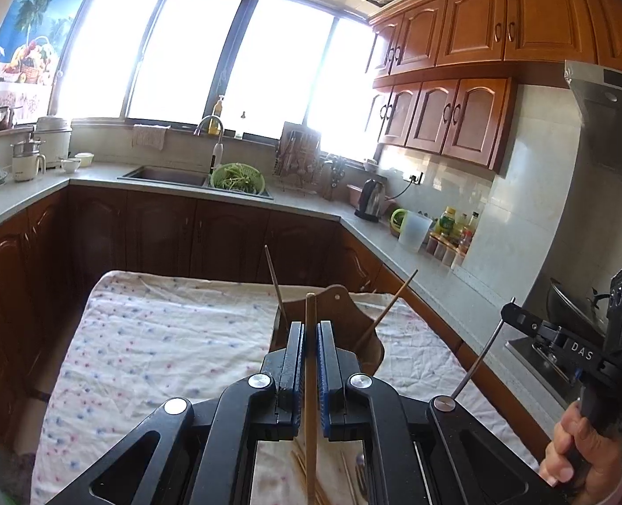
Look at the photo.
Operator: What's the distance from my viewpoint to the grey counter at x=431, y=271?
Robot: Roughly 97.9 centimetres.
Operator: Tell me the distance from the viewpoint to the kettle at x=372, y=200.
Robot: Roughly 147.7 centimetres.
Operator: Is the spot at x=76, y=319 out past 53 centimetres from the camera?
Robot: Yes.
